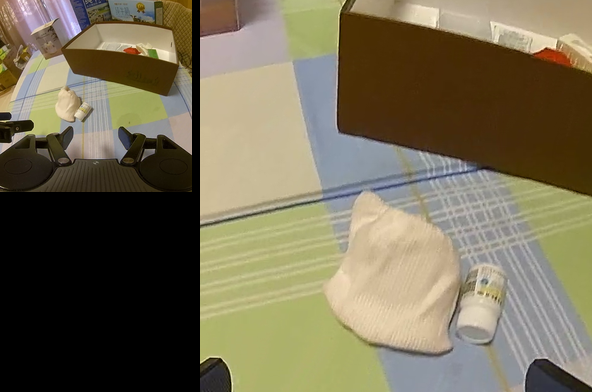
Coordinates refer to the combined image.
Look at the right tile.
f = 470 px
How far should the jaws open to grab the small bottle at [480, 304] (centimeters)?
2.9 cm.
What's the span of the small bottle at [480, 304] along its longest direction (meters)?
0.052 m.
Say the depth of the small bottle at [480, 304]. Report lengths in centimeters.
28.5 cm.
